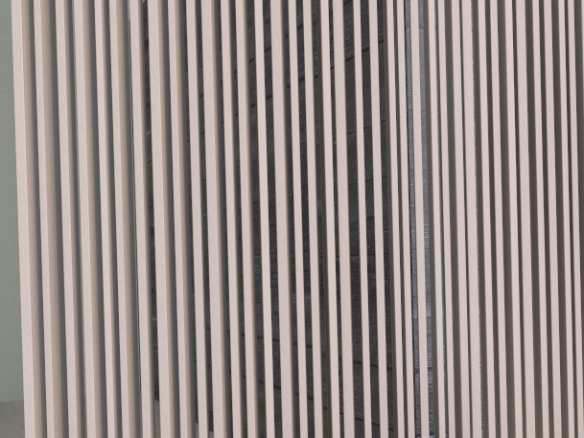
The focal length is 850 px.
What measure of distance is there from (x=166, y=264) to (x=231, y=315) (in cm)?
14

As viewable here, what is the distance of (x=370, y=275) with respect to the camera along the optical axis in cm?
229

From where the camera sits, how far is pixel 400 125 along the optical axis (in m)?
1.52

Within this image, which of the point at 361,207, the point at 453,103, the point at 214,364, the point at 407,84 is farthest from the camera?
the point at 407,84

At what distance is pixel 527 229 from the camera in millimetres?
1607

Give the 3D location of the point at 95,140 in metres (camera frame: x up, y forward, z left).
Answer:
(0.12, 1.33, 0.31)

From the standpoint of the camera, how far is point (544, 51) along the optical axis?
1656 mm

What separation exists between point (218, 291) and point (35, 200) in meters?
0.32

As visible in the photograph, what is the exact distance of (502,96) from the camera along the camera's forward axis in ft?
5.35

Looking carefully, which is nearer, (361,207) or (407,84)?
(361,207)

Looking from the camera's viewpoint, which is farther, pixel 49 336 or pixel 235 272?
pixel 235 272

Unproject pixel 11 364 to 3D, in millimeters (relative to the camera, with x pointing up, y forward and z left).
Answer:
(-801, 4561, 1549)

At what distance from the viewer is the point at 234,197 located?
1.39 m

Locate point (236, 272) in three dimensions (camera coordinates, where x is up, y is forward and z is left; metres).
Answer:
(-0.09, 1.38, 0.09)

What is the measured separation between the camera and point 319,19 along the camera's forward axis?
4.86 feet

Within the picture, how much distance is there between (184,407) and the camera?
4.36ft

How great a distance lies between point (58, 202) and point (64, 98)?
6.3 inches

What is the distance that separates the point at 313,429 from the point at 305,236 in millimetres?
607

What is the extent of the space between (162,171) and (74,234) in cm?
17

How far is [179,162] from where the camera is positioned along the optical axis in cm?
135

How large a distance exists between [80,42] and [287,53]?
156 cm

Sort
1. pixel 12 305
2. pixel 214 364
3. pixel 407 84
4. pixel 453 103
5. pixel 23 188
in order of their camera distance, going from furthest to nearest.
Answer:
1. pixel 12 305
2. pixel 407 84
3. pixel 453 103
4. pixel 214 364
5. pixel 23 188

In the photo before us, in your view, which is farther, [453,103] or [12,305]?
[12,305]
